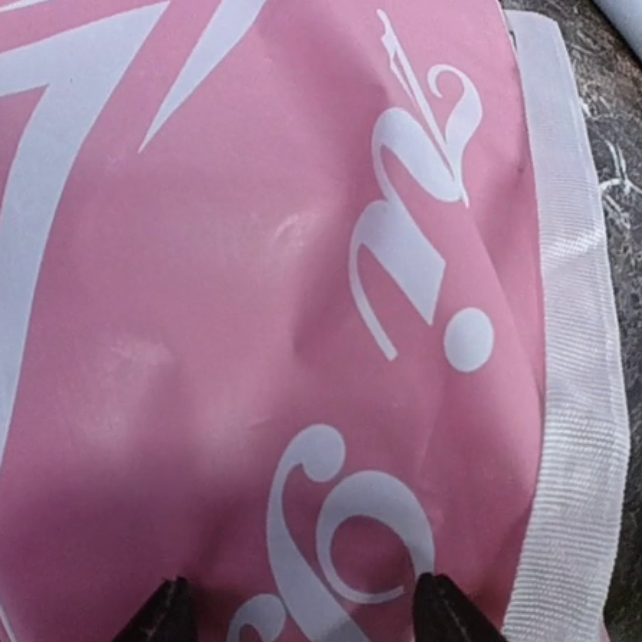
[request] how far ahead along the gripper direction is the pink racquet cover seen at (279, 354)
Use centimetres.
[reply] 3.1 centimeters
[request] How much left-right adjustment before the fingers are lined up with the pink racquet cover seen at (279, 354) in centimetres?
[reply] 0.6 centimeters to the left
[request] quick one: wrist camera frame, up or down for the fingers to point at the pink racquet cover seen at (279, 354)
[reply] Up
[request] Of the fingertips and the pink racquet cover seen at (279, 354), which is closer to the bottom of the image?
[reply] The fingertips
